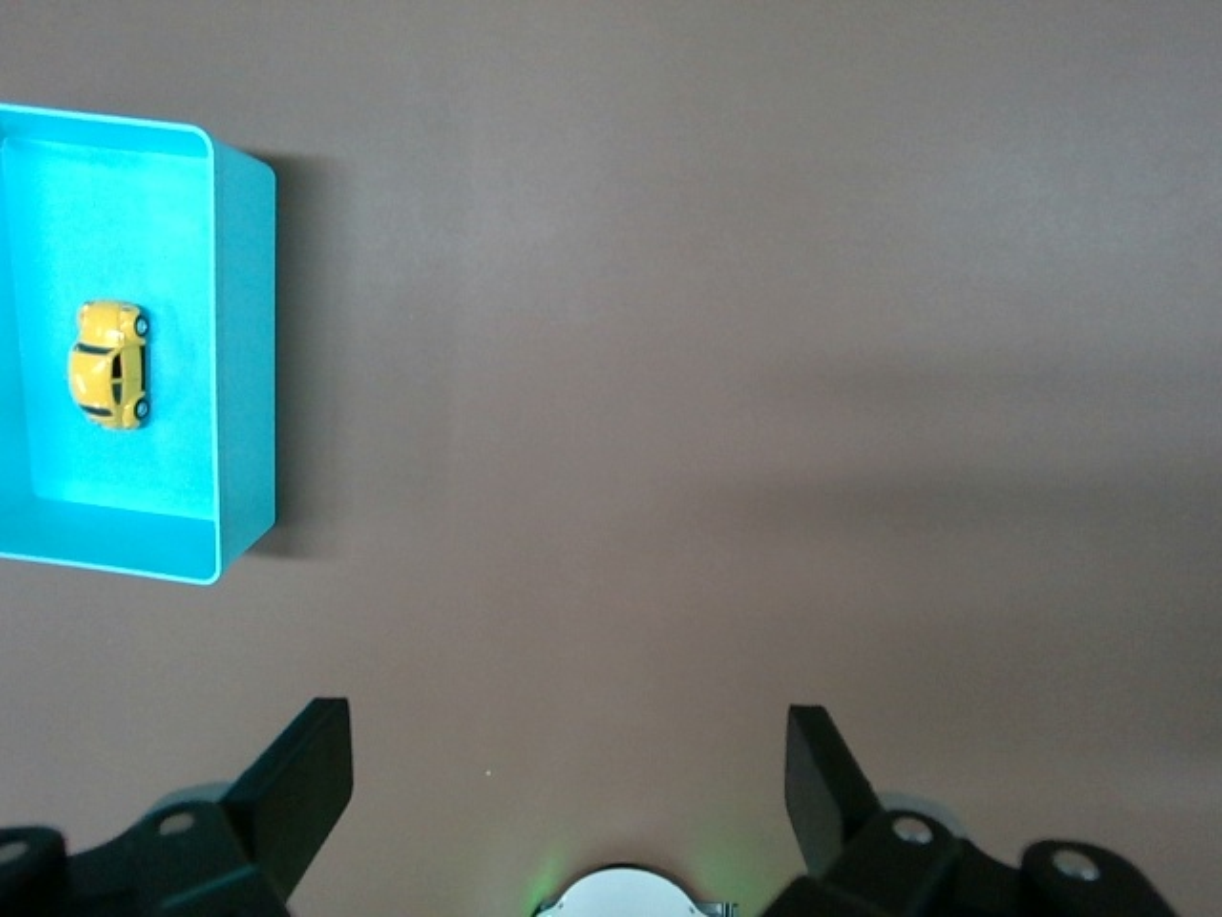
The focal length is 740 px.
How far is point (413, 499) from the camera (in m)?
0.632
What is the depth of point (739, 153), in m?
0.550
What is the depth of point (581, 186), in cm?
56.3
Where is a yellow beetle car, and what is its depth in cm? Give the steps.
Pixel: (107, 362)
Opposite edges: (109, 300), (109, 426)
Size in pixels = 426 - 300 = 126 px
True size ~ 10.1 cm
Depth = focal length * true size / size in pixels = 740 * 10.1 / 126 = 59.3 cm
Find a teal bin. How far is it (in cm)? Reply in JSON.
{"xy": [146, 214], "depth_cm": 58.6}
